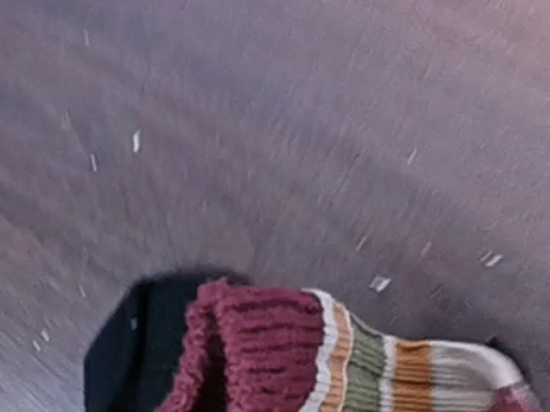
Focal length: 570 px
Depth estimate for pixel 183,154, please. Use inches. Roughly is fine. 10 in
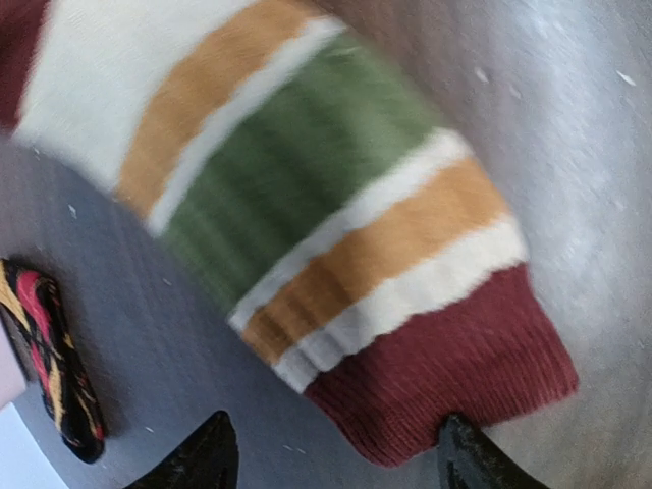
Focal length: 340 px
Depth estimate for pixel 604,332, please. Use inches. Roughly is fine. 3 in
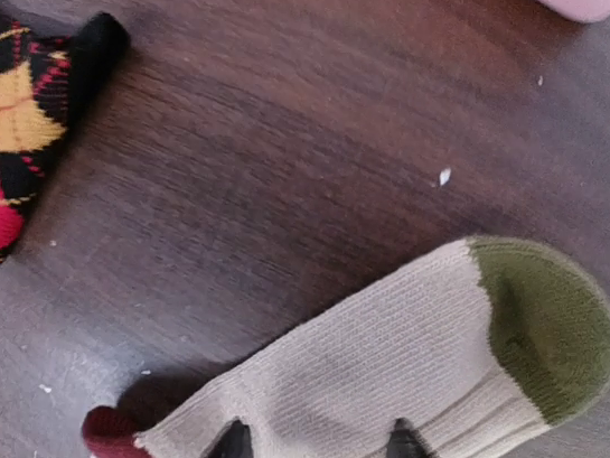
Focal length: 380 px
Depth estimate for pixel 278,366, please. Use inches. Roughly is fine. 4 in
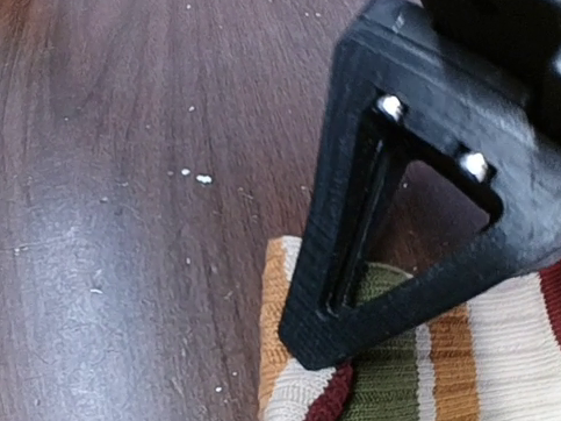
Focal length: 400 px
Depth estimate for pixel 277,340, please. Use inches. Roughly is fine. 4 in
